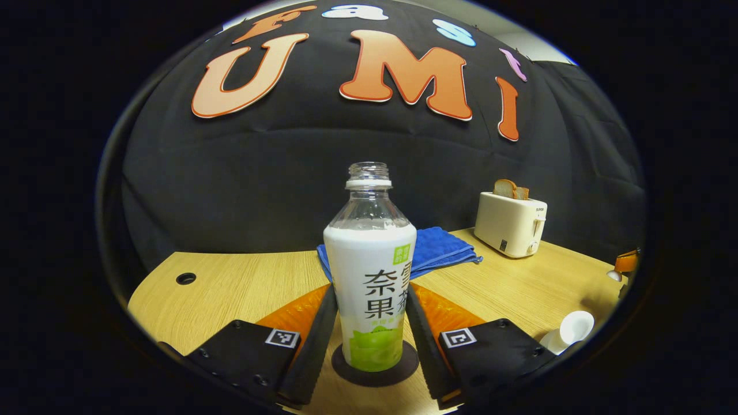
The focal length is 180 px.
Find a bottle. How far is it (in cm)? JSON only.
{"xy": [370, 234], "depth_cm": 9.4}
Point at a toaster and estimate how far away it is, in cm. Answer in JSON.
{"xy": [511, 218], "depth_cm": 36.6}
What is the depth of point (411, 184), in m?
0.455
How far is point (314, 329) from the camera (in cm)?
7.6
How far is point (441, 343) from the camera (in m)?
0.058
